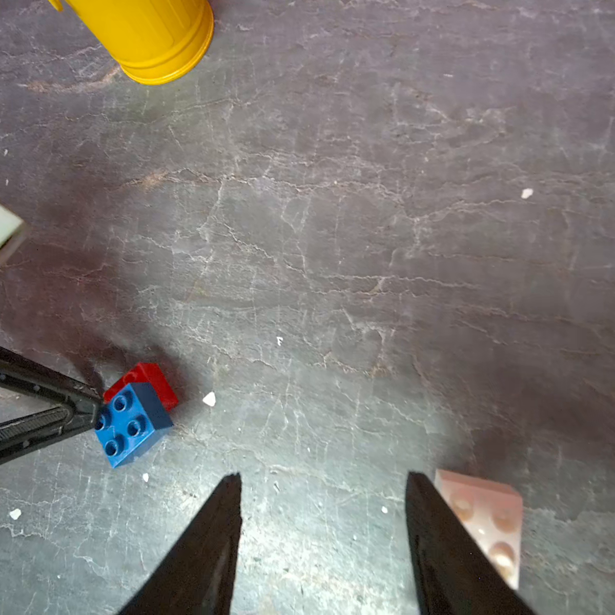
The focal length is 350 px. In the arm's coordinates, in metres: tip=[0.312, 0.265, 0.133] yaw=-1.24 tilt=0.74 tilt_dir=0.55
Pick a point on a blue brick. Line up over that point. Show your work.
Blue brick: pixel (135, 424)
Where the gripper would land: (359, 443)
Gap right in the image ~ -0.123 m
Gap up in the image ~ 0.011 m
Image right, in the arm's axes = (cos(yaw), sin(yaw)) = (cos(-1.24), sin(-1.24)) = (0.325, -0.946)
Image up, in the arm's axes = (-sin(yaw), cos(yaw)) = (0.946, 0.325)
Move = gap right * image right + gap up * image up = -0.123 * (0.325, -0.946) + 0.011 * (0.946, 0.325) = (-0.030, 0.120) m
New position = tip + move = (0.312, 0.265) + (-0.030, 0.120) = (0.282, 0.385) m
Length of the move = sqrt((-0.030)**2 + 0.120**2) = 0.124 m
Lined up to begin with (within 0.02 m)? 0.124 >= 0.02, so no
